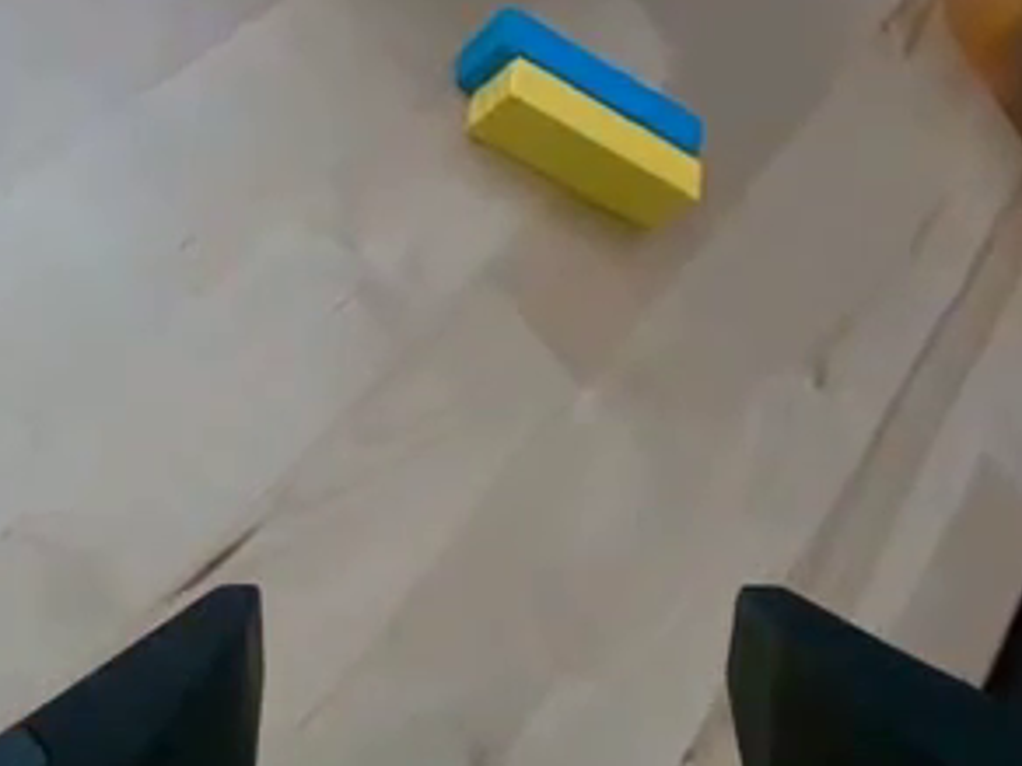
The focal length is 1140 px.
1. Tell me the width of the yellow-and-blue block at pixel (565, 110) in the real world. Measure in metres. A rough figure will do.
I'd say 0.04 metres.
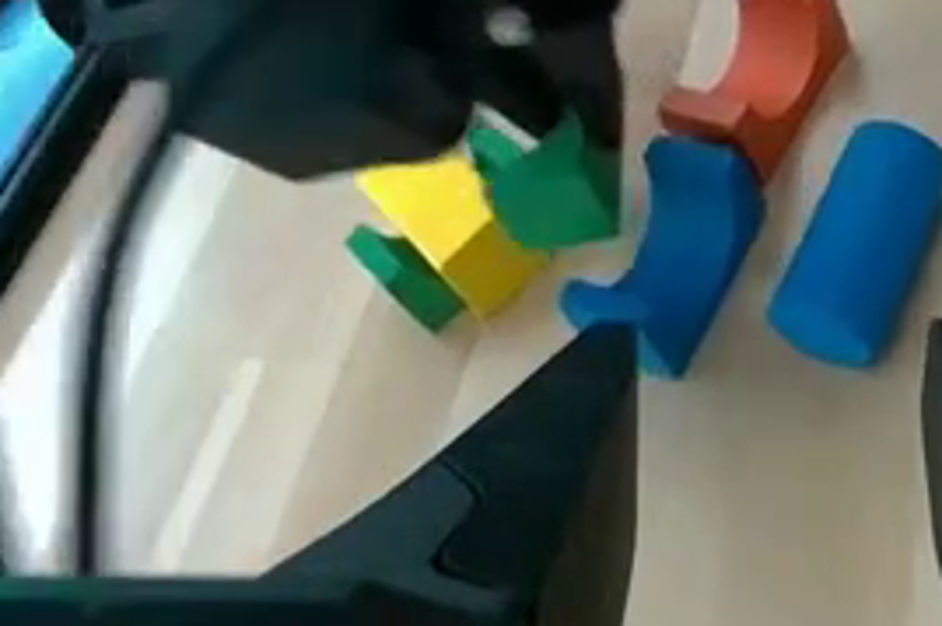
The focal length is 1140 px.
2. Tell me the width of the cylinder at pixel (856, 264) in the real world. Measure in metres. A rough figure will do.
I'd say 0.03 metres.
